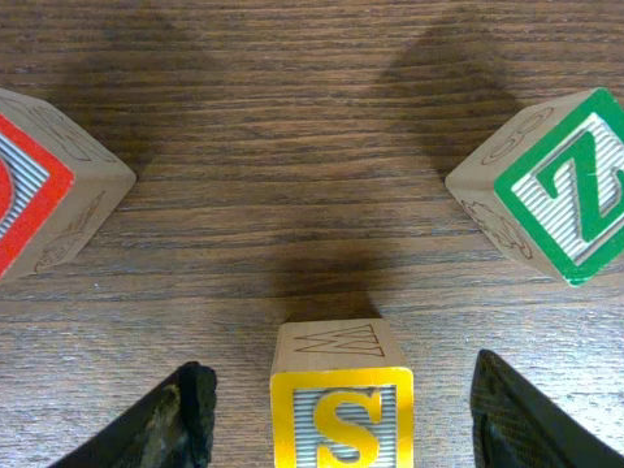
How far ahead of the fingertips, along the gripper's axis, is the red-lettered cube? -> 0.007 metres
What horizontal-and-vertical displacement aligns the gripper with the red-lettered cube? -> Left: 0.059 metres / up: 0.045 metres
